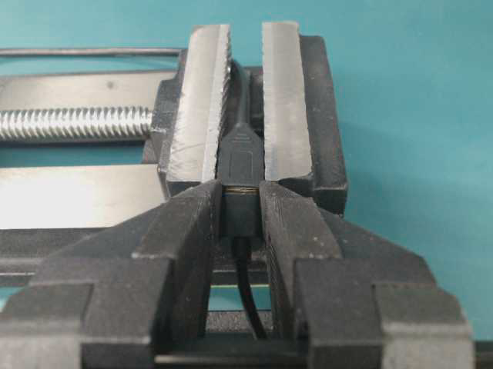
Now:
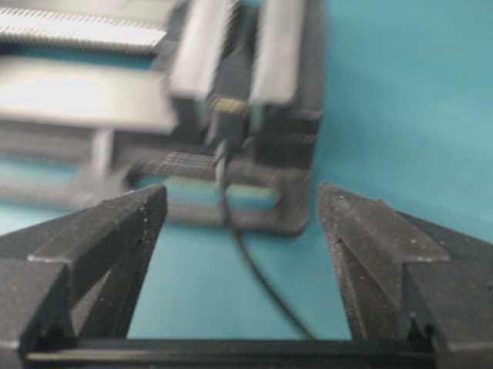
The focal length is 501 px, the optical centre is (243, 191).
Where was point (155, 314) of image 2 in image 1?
out of view
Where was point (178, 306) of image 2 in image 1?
out of view
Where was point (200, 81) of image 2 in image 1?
[201, 169]
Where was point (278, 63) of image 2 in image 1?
[286, 135]
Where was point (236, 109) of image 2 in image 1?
[248, 193]
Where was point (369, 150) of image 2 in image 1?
[398, 213]
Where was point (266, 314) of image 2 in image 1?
out of view
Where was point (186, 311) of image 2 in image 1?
out of view
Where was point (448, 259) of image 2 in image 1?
on the gripper
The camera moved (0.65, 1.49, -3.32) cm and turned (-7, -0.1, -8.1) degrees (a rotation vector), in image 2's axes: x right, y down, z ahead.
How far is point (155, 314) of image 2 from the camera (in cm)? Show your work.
In image 1: out of view, so can't triangulate
Depth by eye: about 21.7 cm
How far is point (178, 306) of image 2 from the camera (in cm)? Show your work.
In image 1: out of view, so can't triangulate
Depth by eye: about 22.0 cm
